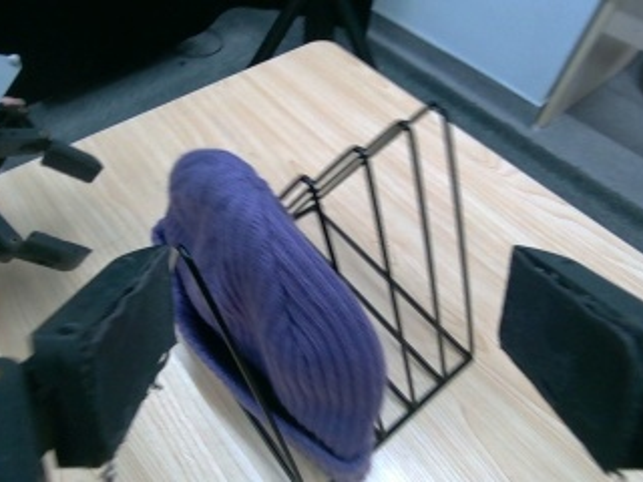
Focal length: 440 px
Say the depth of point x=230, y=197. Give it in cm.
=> Around 18.4 centimeters.
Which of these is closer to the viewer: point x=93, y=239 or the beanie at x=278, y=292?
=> The beanie at x=278, y=292.
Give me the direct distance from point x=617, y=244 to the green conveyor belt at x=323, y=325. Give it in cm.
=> No green conveyor belt in view, so I can't say.
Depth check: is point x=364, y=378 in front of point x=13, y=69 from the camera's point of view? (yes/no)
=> Yes.
